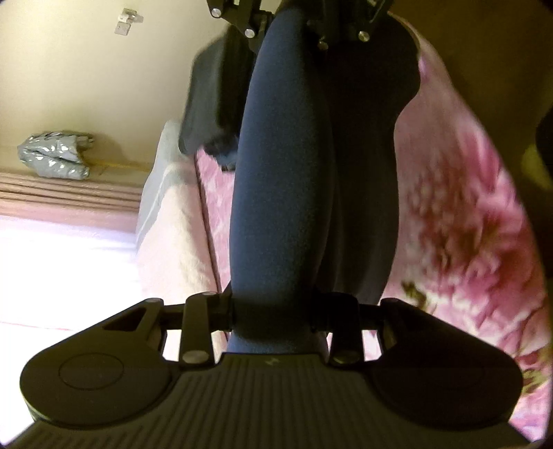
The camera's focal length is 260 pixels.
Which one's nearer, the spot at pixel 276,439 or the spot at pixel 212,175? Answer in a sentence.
In this photo, of the spot at pixel 276,439 and the spot at pixel 212,175, the one closer to the camera is the spot at pixel 276,439.
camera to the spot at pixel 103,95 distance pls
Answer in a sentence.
The distance between the lens and the spot at pixel 103,95 is 1.52 m.
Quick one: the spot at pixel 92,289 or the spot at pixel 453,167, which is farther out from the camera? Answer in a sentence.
Out of the spot at pixel 453,167 and the spot at pixel 92,289, the one further from the camera is the spot at pixel 92,289.
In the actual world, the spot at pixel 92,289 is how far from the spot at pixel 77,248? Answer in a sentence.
Measured point to point, the spot at pixel 92,289 and the spot at pixel 77,248 are 0.35 m apart.
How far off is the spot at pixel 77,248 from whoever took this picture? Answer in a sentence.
The spot at pixel 77,248 sits 1.64 m from the camera.
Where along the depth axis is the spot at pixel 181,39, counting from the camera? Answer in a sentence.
From the lens, the spot at pixel 181,39 is about 1.28 m away.
